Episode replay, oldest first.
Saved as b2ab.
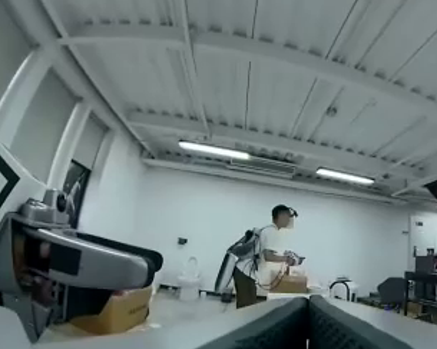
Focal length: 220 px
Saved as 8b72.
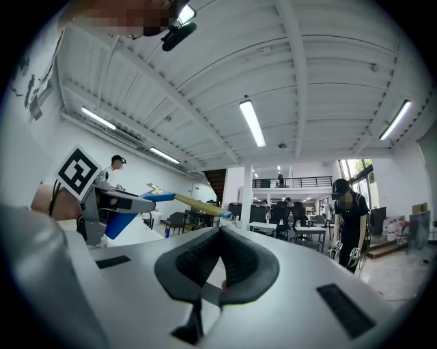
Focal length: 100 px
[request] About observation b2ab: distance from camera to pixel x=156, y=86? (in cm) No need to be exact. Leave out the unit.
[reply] 325
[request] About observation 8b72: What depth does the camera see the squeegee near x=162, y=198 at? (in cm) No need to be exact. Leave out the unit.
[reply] 24
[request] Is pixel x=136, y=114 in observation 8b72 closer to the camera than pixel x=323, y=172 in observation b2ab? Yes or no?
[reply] yes
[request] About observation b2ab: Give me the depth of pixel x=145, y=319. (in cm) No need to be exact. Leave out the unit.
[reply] 274
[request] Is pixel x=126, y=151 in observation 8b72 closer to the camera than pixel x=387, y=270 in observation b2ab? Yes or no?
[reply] yes
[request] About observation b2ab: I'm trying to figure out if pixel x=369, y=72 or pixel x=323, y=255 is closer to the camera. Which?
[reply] pixel x=369, y=72
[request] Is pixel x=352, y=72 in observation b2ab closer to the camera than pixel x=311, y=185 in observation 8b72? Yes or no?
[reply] yes
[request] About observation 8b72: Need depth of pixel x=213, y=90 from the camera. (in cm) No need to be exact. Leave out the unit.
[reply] 153
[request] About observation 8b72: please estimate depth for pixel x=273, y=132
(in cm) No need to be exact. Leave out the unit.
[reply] 234
